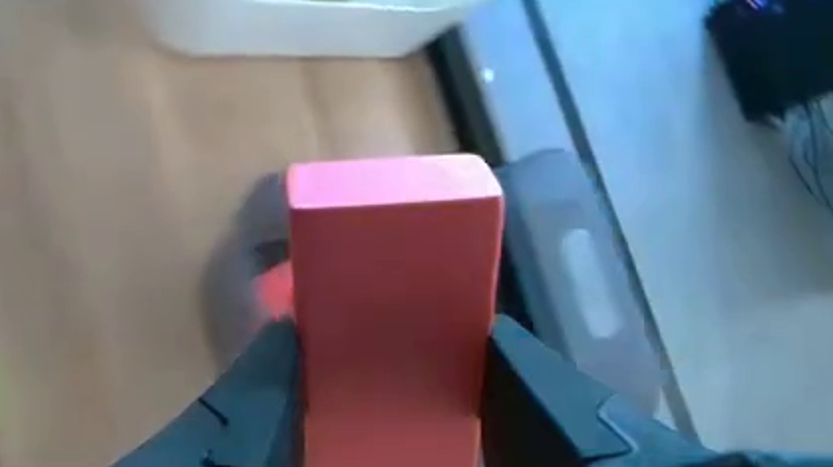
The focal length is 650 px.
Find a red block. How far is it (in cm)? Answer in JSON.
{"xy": [396, 217], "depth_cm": 8.7}
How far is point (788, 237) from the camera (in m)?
2.304
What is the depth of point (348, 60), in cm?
39.6
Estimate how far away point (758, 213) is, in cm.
225.2
